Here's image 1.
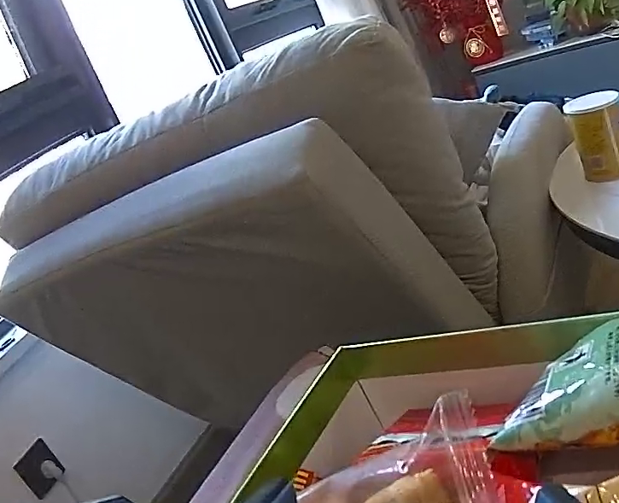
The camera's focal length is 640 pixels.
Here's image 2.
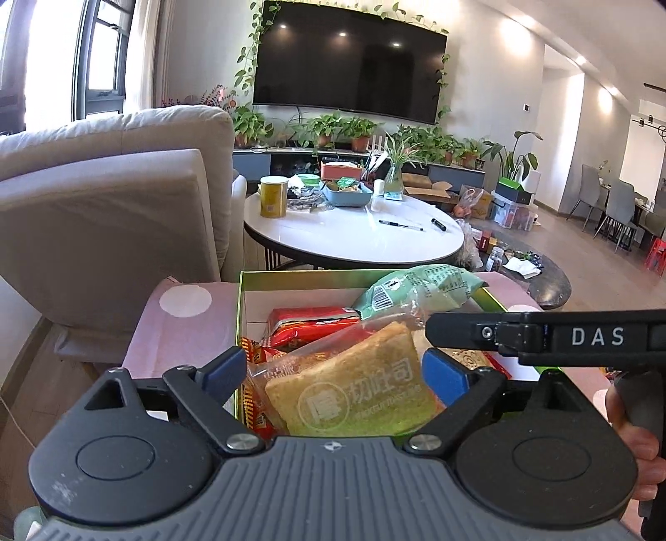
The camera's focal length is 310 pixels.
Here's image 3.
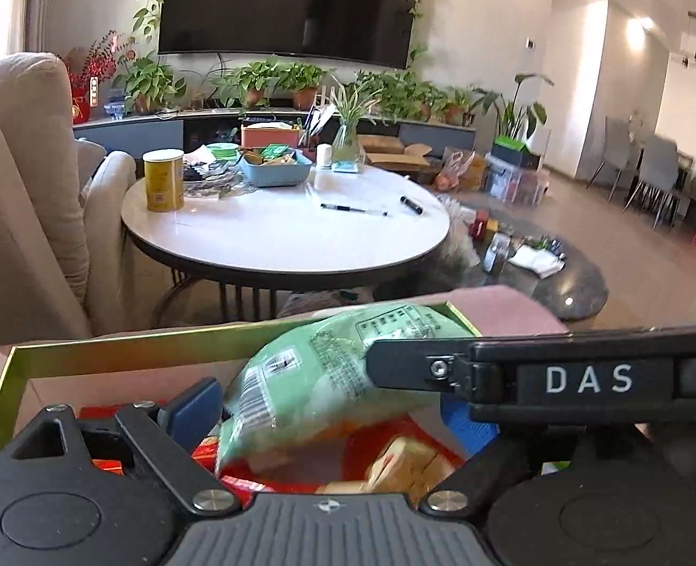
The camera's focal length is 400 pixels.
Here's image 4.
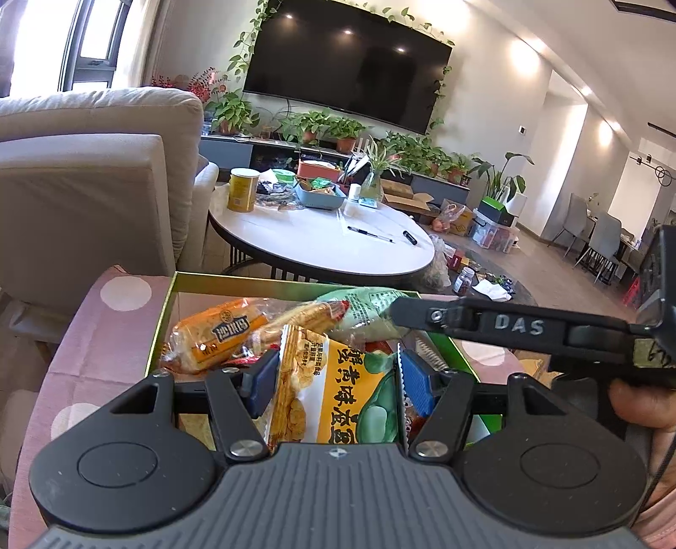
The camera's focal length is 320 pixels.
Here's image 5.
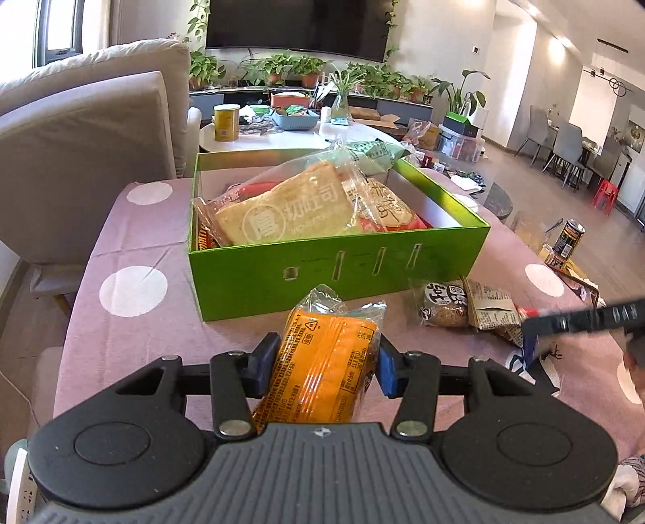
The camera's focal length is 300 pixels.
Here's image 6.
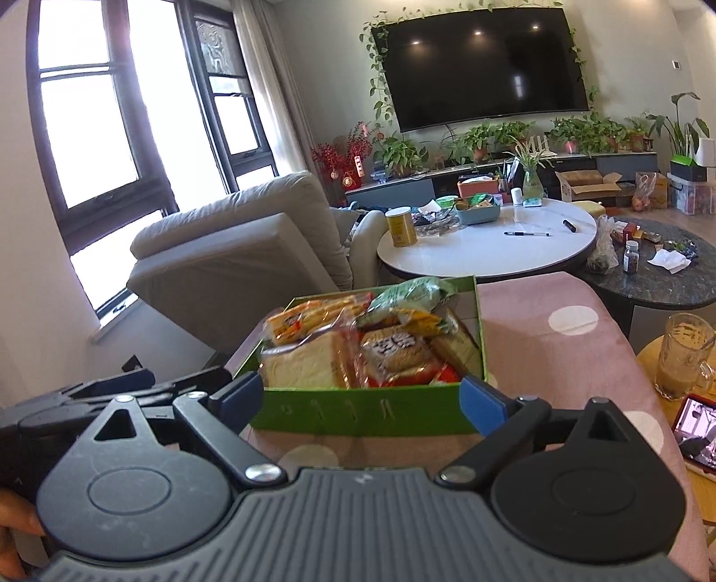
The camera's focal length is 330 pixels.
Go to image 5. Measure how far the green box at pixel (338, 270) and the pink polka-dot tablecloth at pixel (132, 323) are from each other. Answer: That's roughly 7.0 in.
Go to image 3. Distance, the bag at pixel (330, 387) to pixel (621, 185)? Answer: Just about 196.2 in.
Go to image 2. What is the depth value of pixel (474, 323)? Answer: It's 4.9 in away.
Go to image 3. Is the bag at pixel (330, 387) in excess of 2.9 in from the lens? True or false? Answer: True.
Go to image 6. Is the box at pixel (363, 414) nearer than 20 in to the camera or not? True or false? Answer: True.
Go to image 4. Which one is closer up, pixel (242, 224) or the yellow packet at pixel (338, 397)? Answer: Looks like the yellow packet at pixel (338, 397).
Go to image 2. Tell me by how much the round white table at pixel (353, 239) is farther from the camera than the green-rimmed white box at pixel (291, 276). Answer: Just about 20.2 in.
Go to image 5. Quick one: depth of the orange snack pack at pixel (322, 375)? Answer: Looks like 4.5 in.
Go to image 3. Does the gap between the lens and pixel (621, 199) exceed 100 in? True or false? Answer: True.
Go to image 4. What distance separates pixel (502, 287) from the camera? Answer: 42.4 in from the camera.
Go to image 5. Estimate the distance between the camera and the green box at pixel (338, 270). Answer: 9.4 in.
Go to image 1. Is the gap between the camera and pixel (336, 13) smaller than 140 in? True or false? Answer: True.
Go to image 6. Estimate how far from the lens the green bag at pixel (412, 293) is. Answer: 15.2 in or so.
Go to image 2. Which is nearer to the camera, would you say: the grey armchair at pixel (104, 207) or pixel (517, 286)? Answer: The grey armchair at pixel (104, 207) is the nearer one.
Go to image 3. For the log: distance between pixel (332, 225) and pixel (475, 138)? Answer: They're about 94.9 in apart.
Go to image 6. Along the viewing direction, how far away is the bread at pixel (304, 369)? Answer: About 13.5 in.
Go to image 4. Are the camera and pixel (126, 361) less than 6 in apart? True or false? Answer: False.
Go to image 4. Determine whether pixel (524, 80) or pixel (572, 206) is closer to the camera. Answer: It looks like pixel (524, 80) is nearer.
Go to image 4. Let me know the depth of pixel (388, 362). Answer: Roughly 5.3 in from the viewpoint.
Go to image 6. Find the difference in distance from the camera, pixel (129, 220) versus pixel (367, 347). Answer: Roughly 32.3 in farther from the camera.
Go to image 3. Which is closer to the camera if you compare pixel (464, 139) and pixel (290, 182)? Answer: Pixel (290, 182) is nearer the lens.
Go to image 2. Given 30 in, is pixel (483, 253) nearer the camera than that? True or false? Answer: False.
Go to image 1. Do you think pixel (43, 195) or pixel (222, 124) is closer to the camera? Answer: Closer: pixel (222, 124)
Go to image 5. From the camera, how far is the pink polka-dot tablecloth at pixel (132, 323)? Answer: Estimated at 8.4 in.
